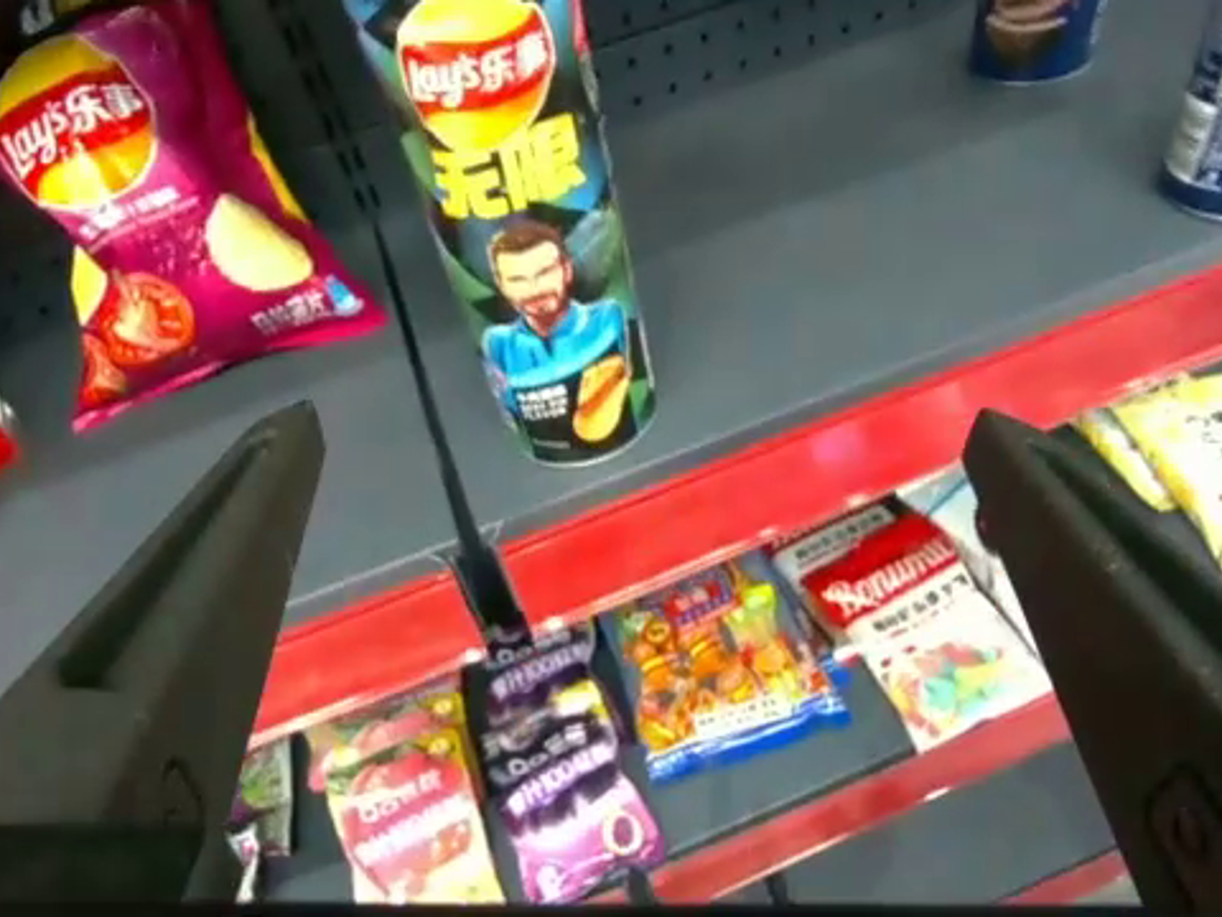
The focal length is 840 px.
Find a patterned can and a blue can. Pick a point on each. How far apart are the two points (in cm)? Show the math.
Patterned can: at (477, 62), depth ≈ 22.3 cm
Blue can: at (1055, 59), depth ≈ 45.7 cm
Difference in the image plane ≈ 31.0 cm
Depth difference = 45.7 - 22.3 = 23.4 cm
Straight-line distance = sqrt(difference in the image plane^2 + depth difference^2) = sqrt(31.0^2 + 23.4^2) = 38.8 cm
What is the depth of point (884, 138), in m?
0.460
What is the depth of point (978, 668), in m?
0.650
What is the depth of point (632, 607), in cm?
71.0
